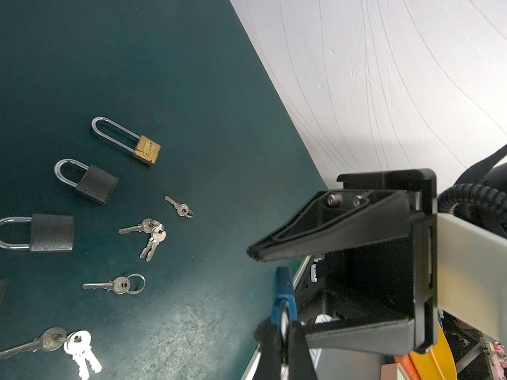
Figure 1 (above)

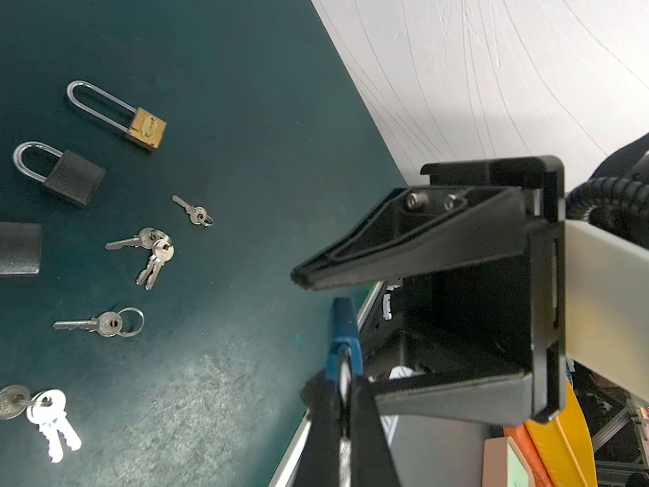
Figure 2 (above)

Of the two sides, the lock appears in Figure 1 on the left.
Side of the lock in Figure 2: left.
